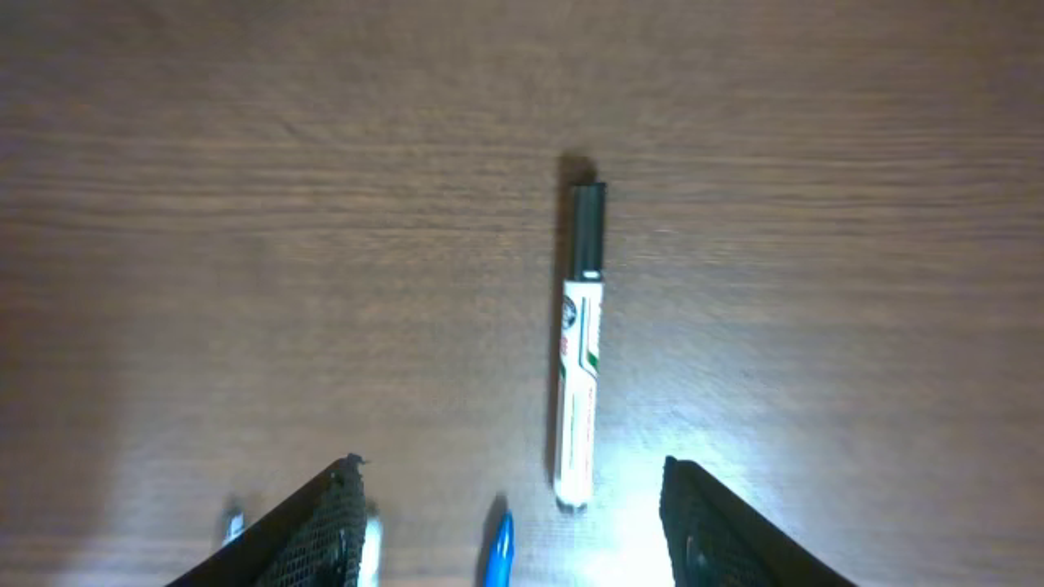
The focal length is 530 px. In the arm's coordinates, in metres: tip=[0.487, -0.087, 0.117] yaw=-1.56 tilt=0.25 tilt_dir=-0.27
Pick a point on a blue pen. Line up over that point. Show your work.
Blue pen: at (501, 553)
Where the gripper would land: (497, 319)
Error right in the picture ≈ 0.001 m
Error up in the picture ≈ -0.105 m
Picture right, in the arm's axes = (cos(yaw), sin(yaw)) = (cos(-1.56), sin(-1.56)) = (0.011, -1.000)
Picture up, in the arm's axes = (-sin(yaw), cos(yaw)) = (1.000, 0.011)
Move = error right × picture right + error up × picture up = 0.001 × (0.011, -1.000) + (-0.105) × (1.000, 0.011) = (-0.105, -0.002) m
Target = tip + move = (0.487, -0.087) + (-0.105, -0.002) = (0.382, -0.089) m
Distance to move = √((-0.105)² + (-0.002)²) = 0.105 m
Lined up before the move (within 0.02 m)? 0.105 ≥ 0.02, so no
